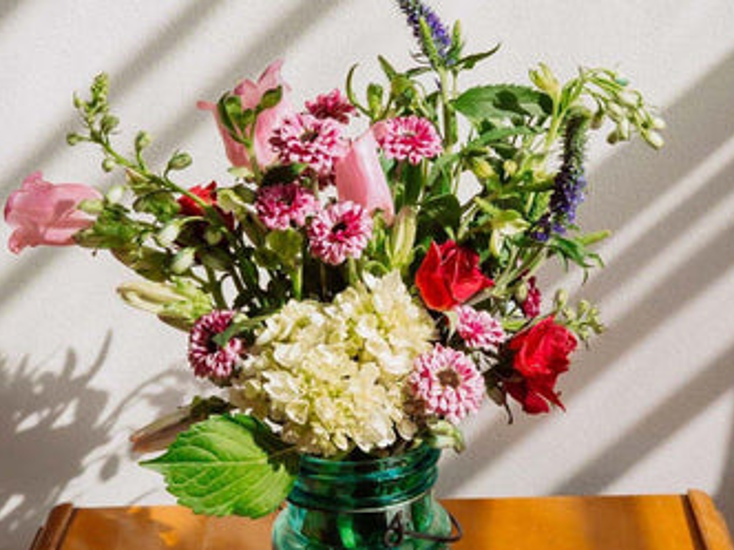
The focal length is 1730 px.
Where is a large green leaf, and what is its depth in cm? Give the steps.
Location: (228, 467)
Opposite edges: (142, 462), (295, 469)
Span in pixels = √((295 - 142)² + (469 - 462)²) = 153 px
True span ≈ 8.6 cm
Depth = focal length × true span / span in pixels = 1730 × 8.6 / 153 = 97.2 cm
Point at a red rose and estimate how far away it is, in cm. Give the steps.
Location: (540, 365)
Opposite edges: (527, 411), (551, 319)
Span in pixels = √((551 - 527)² + (411 - 319)²) = 95 px
True span ≈ 5.5 cm
Depth = focal length × true span / span in pixels = 1730 × 5.5 / 95 = 100.2 cm
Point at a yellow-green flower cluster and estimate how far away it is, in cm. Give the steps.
Location: (339, 367)
Opposite edges: (264, 418), (425, 310)
Span in pixels = √((425 - 264)² + (418 - 310)²) = 194 px
True span ≈ 10.9 cm
Depth = focal length × true span / span in pixels = 1730 × 10.9 / 194 = 97.2 cm
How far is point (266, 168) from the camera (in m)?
1.00
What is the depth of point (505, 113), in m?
1.02
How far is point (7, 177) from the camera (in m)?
1.27
